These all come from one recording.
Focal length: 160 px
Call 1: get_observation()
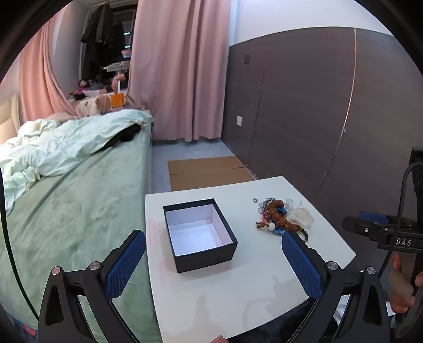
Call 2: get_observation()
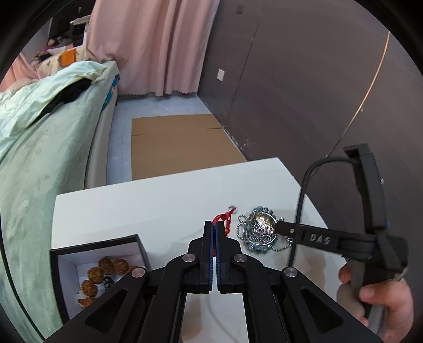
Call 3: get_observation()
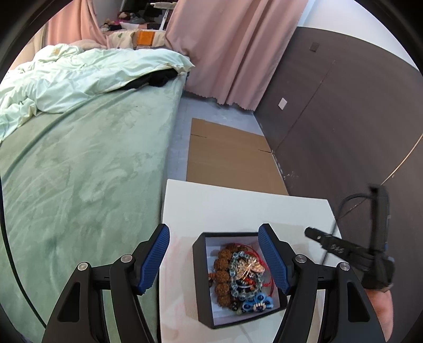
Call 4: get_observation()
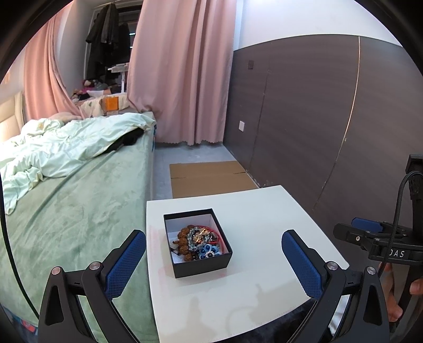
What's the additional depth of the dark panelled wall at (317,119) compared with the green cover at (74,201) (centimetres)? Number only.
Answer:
31.0
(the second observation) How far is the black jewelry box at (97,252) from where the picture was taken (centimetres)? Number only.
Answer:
12.1
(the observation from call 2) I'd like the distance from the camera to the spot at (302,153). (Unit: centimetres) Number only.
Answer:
63.8
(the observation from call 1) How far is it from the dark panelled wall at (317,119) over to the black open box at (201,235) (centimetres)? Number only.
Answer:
80.2
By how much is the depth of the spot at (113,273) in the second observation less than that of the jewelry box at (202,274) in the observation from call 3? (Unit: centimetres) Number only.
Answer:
3.6
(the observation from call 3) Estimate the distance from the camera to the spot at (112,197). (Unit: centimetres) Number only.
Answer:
23.0
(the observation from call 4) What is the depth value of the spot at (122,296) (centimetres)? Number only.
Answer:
20.8
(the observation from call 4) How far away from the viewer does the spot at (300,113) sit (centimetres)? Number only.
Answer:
79.5
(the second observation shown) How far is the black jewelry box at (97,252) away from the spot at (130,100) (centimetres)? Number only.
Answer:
162.1
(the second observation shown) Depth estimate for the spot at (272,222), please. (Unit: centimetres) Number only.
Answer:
22.5
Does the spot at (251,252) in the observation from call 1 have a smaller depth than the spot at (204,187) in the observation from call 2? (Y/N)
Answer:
N
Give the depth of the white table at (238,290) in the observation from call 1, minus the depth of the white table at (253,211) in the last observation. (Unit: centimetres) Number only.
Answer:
-20.6
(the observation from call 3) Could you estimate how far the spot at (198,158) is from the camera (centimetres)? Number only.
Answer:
100.0
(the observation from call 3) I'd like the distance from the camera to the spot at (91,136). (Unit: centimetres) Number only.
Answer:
28.8
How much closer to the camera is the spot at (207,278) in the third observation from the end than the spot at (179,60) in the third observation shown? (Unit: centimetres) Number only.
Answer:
50.5
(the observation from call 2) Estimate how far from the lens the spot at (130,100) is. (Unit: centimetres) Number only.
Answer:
129.4
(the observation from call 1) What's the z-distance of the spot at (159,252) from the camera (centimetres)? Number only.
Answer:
28.0
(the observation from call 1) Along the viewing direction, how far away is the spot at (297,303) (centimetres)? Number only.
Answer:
19.9
